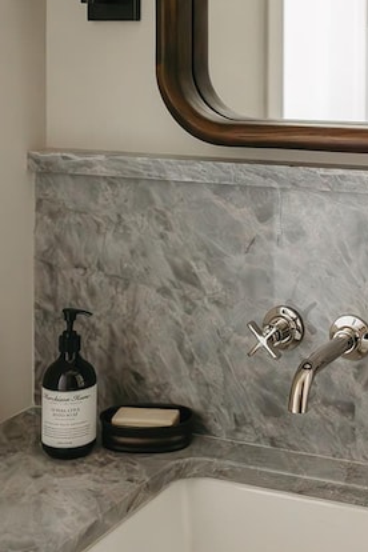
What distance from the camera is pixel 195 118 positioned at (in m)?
1.35

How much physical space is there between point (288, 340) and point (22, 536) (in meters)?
0.42

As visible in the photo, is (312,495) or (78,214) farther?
(78,214)

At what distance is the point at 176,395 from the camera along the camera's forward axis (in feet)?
4.69

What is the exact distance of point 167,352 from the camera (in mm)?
1427

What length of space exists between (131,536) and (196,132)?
0.54 m

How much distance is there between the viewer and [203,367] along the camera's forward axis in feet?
4.61

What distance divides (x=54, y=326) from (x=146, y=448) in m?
0.26

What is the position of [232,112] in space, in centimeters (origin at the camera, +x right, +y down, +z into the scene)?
(7, -23, 136)

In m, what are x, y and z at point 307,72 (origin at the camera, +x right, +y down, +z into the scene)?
(0.16, -0.27, 1.27)

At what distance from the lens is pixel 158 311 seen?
142cm

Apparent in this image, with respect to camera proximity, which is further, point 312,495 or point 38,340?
point 38,340

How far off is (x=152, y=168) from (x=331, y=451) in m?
0.46

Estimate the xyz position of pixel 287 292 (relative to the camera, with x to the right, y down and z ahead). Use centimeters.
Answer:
(14, 2, 132)

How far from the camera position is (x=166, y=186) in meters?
1.39

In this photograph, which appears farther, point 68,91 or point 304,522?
point 68,91

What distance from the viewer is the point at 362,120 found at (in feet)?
4.09

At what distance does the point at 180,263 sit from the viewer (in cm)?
140

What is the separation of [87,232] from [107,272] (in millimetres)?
67

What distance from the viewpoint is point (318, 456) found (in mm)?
1342

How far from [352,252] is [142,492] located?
1.34ft
